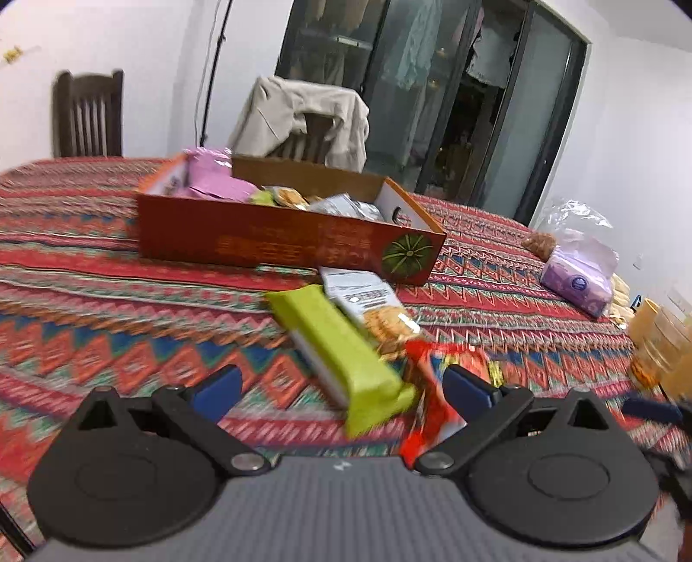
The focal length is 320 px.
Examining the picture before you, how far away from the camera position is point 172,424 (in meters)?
0.072

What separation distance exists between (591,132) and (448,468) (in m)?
3.109

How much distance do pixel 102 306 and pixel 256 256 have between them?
0.517 ft

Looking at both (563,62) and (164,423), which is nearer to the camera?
(164,423)

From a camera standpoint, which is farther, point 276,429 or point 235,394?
point 276,429

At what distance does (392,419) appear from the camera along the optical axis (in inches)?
8.16

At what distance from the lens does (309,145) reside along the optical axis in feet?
4.097

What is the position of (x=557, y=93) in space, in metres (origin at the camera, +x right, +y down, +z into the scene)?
(1.793, -1.633, 1.883)

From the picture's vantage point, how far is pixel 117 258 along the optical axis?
276mm

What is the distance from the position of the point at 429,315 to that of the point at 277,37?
6.185 feet

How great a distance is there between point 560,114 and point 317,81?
2.007m

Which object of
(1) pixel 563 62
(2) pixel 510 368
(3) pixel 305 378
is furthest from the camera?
(1) pixel 563 62

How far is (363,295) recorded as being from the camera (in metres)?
0.291

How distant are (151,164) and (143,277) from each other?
0.426 m

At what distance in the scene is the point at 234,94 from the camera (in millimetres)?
1544

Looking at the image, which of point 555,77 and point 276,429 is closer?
point 276,429

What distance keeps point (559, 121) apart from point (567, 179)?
0.510 meters

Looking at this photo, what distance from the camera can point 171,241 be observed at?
0.932 ft

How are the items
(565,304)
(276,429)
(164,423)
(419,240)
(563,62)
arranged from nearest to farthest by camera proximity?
(164,423) → (276,429) → (419,240) → (565,304) → (563,62)

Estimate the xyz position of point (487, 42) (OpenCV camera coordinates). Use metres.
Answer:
(1.328, -2.275, 2.106)

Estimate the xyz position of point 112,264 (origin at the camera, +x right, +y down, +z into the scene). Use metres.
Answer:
(-0.232, -0.024, 0.264)

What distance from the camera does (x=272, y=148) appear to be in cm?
119.0

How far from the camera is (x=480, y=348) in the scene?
0.982 ft
